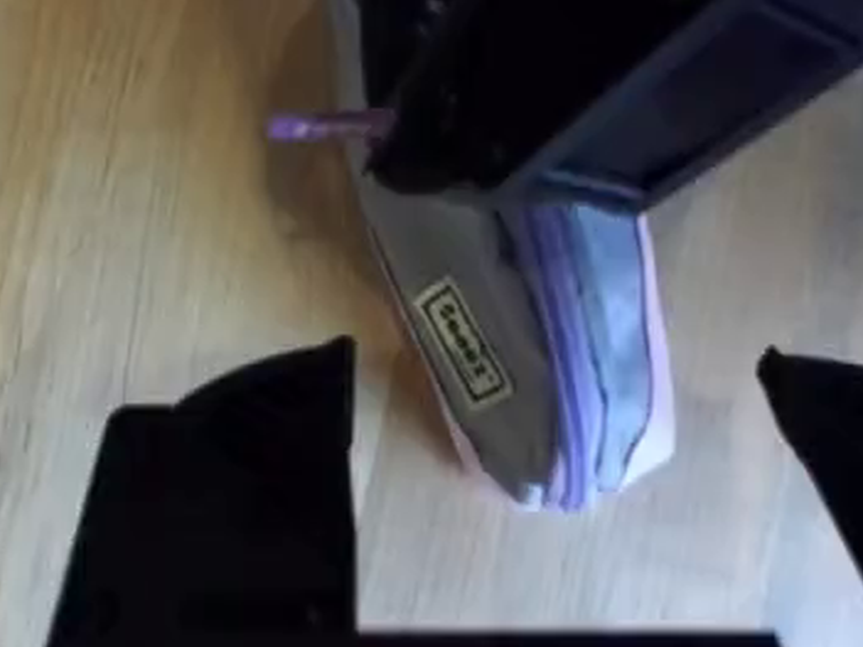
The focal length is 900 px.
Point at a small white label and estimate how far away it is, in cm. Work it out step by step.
Location: (485, 380)
Endpoints: (432, 287), (494, 402)
Apparent size = √((494 - 432)² + (402 - 287)²) = 131 px
Physical size ≈ 4.0 cm
Depth = focal length × physical size / apparent size = 900 × 4.0 / 131 = 27.5 cm
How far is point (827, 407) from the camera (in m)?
0.182
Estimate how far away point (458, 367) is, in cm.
27.9
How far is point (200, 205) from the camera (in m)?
0.333
